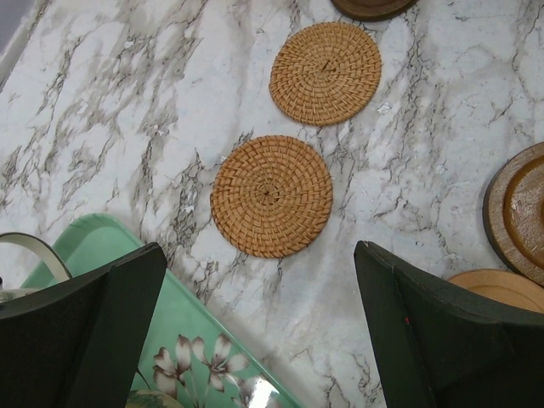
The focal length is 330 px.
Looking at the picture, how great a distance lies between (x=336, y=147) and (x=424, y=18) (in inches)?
5.35

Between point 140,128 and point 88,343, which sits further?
point 140,128

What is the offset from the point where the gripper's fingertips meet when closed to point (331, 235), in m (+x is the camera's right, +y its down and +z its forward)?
(0.053, 0.004, 0.122)

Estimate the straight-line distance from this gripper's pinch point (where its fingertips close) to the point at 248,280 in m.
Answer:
0.141

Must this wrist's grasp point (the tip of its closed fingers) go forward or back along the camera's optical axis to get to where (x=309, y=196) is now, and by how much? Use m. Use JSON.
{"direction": "forward", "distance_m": 0.127}

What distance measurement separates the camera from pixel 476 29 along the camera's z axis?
27.2 centimetres

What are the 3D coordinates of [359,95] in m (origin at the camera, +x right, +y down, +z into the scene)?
(0.072, -0.095, 0.281)

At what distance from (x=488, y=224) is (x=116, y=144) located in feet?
1.128

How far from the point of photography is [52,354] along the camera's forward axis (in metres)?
0.074

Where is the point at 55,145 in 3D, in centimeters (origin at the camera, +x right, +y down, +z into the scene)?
(-24.1, -6.9, 36.3)

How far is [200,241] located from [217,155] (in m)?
0.081

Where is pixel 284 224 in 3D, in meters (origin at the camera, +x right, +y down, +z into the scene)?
(0.008, 0.013, 0.276)

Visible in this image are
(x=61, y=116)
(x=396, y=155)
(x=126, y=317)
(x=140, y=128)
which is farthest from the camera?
(x=61, y=116)

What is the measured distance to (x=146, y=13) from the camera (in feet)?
1.193

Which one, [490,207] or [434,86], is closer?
[490,207]

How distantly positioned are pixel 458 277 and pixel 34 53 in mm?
505

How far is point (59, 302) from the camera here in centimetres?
8.1

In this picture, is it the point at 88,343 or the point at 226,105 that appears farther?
the point at 226,105

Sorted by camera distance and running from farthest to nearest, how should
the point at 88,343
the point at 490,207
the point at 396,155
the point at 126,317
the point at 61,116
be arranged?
1. the point at 61,116
2. the point at 396,155
3. the point at 490,207
4. the point at 126,317
5. the point at 88,343

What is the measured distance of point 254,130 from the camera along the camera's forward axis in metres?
0.306

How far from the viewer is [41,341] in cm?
7.0

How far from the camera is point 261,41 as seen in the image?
0.321m

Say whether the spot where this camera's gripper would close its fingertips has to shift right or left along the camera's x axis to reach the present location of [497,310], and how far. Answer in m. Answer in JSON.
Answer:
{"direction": "right", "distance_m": 0.056}

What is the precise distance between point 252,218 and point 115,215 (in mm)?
145

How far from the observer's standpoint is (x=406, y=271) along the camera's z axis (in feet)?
0.343

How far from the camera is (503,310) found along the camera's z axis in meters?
0.072
